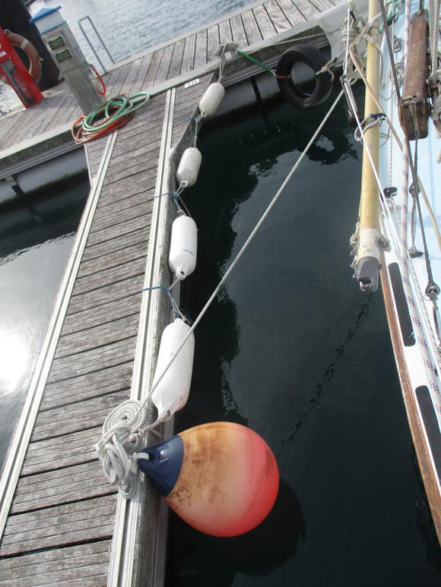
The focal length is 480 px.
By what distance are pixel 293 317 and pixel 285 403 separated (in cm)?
111

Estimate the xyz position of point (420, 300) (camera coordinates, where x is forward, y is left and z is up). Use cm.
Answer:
(291, -120, -4)

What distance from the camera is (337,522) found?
12.3 ft

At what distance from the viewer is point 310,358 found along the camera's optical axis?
4957 millimetres

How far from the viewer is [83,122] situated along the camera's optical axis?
8789mm

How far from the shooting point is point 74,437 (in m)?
4.15

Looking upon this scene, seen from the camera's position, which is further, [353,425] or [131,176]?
[131,176]

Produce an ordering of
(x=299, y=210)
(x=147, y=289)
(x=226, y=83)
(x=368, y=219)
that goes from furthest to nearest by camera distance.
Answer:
(x=226, y=83) → (x=299, y=210) → (x=147, y=289) → (x=368, y=219)

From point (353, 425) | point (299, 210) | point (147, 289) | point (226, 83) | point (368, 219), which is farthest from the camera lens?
point (226, 83)

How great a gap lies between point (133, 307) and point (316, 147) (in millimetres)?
4516

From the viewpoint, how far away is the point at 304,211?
6684 millimetres

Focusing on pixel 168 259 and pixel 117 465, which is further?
pixel 168 259

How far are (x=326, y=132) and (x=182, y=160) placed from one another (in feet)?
9.01

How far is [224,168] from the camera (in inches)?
333

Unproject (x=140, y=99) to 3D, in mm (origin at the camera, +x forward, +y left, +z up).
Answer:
(8773, 1452, 3524)

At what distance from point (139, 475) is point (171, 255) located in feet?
8.39

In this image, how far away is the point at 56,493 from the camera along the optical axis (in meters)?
3.80

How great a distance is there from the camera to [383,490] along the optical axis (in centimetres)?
378

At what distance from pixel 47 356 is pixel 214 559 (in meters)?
2.53

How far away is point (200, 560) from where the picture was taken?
3.94 m

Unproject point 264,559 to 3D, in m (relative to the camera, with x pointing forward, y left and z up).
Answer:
(3.79, -0.34, -2.08)

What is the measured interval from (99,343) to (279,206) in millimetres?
3430

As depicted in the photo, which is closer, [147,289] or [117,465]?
[117,465]
